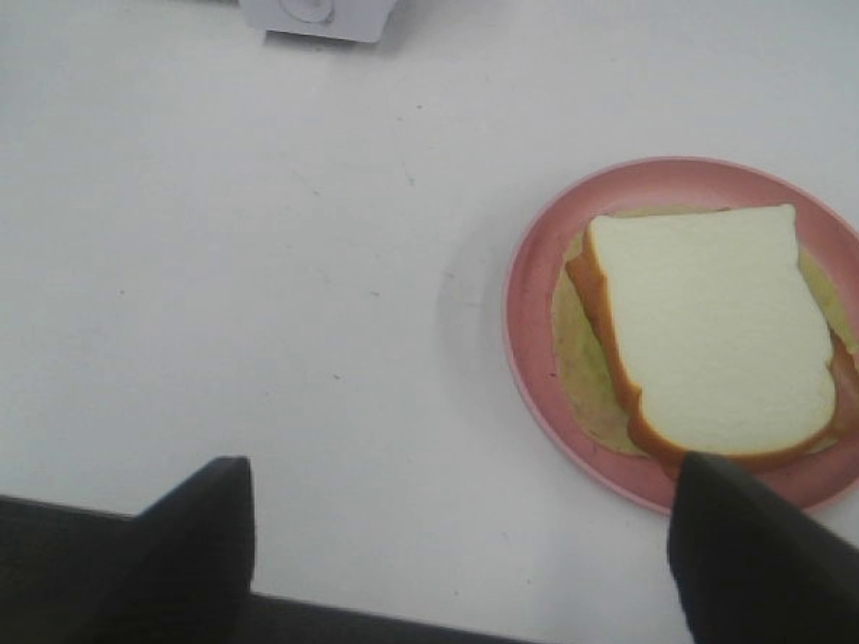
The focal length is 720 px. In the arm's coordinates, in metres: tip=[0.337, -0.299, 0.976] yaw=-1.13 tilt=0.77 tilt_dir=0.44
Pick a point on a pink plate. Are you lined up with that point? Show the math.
Pink plate: at (827, 473)
Where the gripper would land if lowered straight down: (447, 587)
Error right in the image: about 0.177 m
Error up in the image: about 0.049 m
Image right, in the arm's axes = (cos(yaw), sin(yaw)) = (cos(-1.13), sin(-1.13)) = (0.427, -0.904)
Image up, in the arm's axes = (-sin(yaw), cos(yaw)) = (0.904, 0.427)
Move = error right * image right + error up * image up = 0.177 * (0.427, -0.904) + 0.049 * (0.904, 0.427) = (0.120, -0.139) m
New position = tip + move = (0.337, -0.299) + (0.120, -0.139) = (0.457, -0.438) m
Length of the move = sqrt(0.120^2 + (-0.139)^2) = 0.184 m
Lined up (within 0.02 m)? 0.184 >= 0.02, so no
